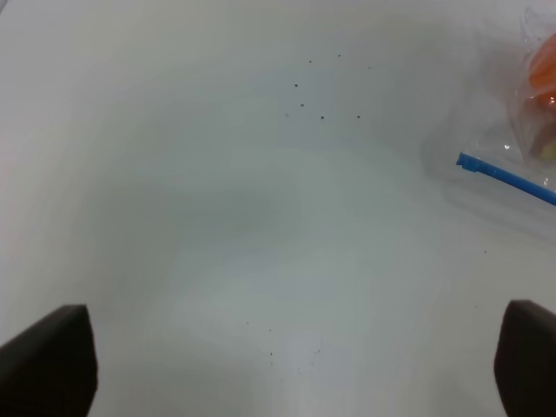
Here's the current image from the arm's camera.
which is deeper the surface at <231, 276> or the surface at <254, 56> surface at <254, 56>
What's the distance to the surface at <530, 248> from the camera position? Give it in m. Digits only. 0.337
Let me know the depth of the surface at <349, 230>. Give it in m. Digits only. 0.343
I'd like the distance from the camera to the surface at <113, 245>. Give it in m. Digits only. 0.339
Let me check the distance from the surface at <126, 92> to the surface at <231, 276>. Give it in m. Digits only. 0.161
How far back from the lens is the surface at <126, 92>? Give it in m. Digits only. 0.387
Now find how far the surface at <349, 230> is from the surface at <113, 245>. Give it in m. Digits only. 0.152
